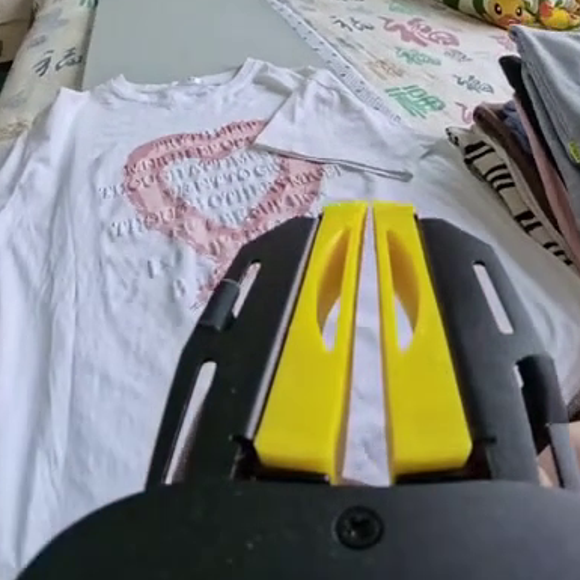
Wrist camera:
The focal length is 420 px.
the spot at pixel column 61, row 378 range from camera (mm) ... 339
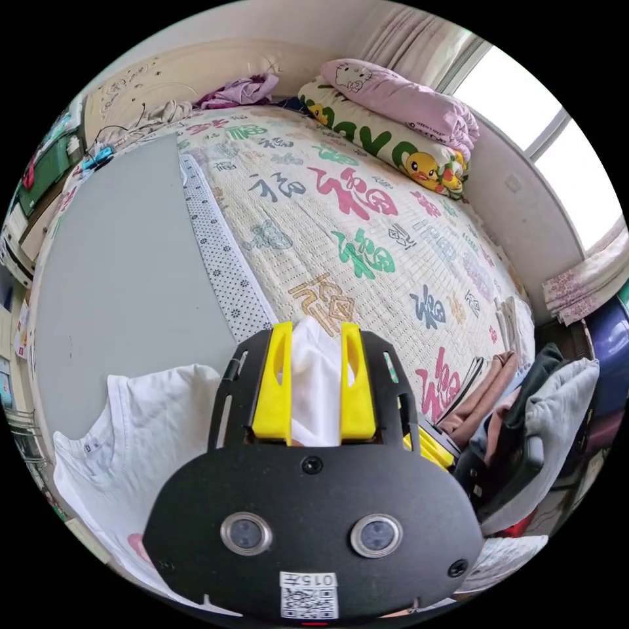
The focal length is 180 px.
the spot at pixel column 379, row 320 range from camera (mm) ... 268
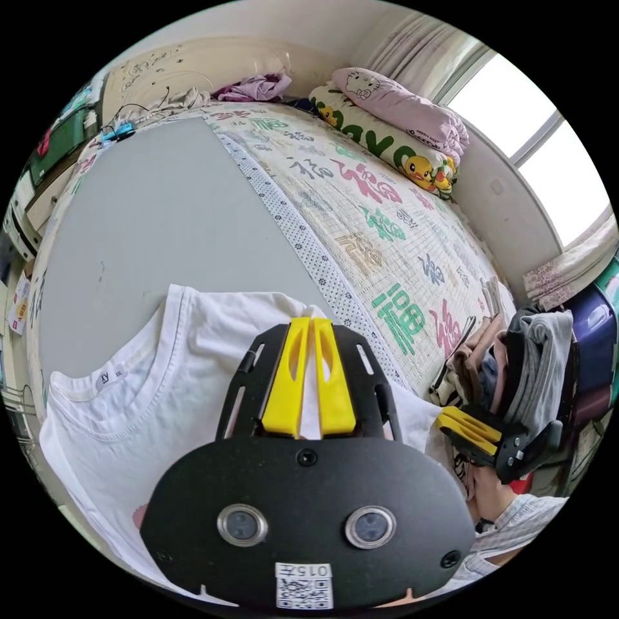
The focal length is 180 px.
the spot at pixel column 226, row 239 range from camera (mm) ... 220
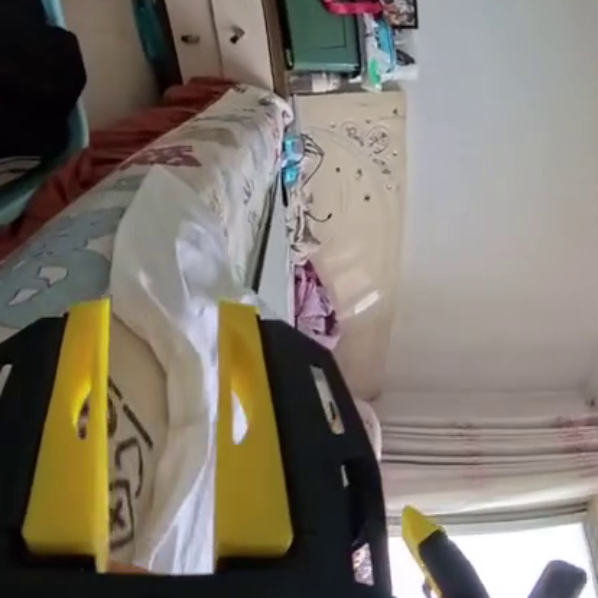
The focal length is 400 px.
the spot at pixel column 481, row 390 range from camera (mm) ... 3000
